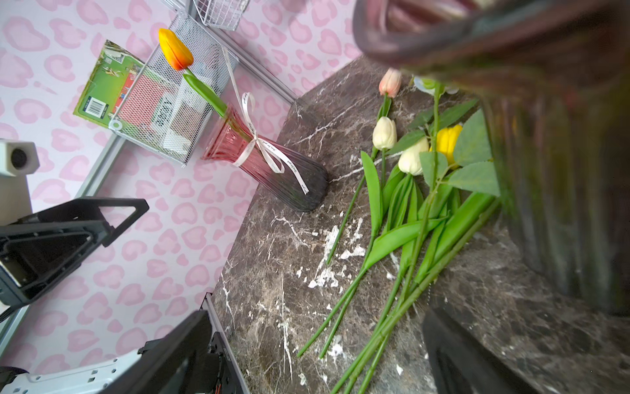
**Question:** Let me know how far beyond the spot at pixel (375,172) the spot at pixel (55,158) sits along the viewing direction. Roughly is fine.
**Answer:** Taking the spot at pixel (375,172) as the reference, the spot at pixel (55,158) is farther away by 24 cm.

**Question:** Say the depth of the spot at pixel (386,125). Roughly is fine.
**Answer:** The spot at pixel (386,125) appears at a camera distance of 33 cm.

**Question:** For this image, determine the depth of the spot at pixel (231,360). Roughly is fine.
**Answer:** The spot at pixel (231,360) lies at roughly 46 cm from the camera.

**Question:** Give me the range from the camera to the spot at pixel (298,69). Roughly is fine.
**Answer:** Seen from the camera, the spot at pixel (298,69) lies at a depth of 73 cm.

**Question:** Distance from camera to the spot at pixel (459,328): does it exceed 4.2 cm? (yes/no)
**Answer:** Yes.

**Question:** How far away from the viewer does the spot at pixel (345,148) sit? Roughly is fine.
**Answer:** The image puts the spot at pixel (345,148) at a depth of 44 cm.

